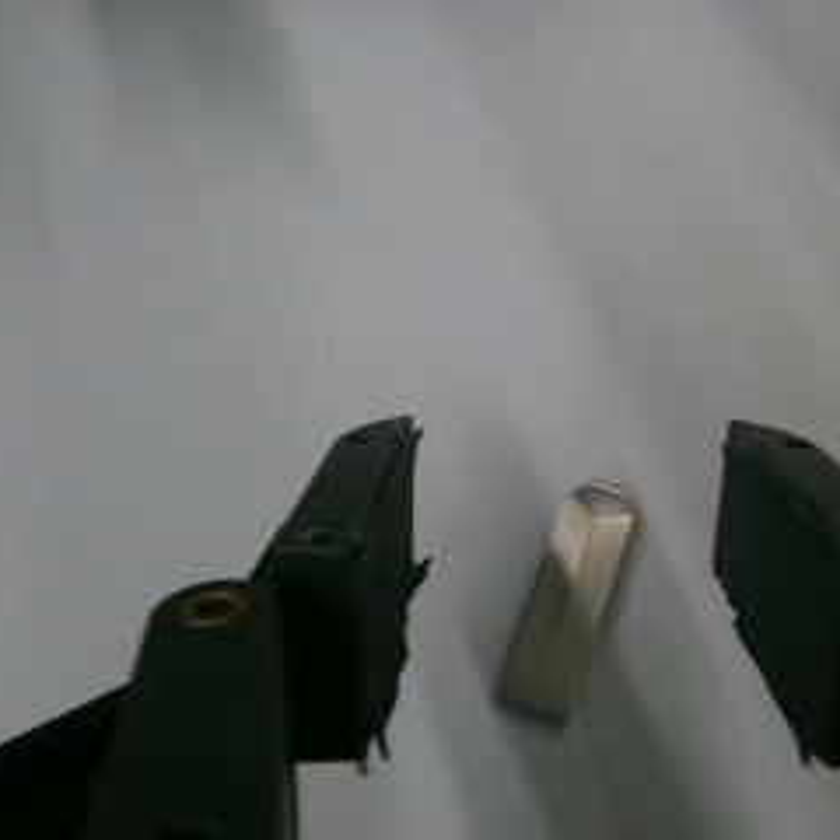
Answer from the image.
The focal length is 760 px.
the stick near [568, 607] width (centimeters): 1.2
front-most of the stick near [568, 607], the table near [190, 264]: stick
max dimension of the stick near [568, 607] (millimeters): 39
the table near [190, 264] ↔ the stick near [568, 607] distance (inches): 4.1
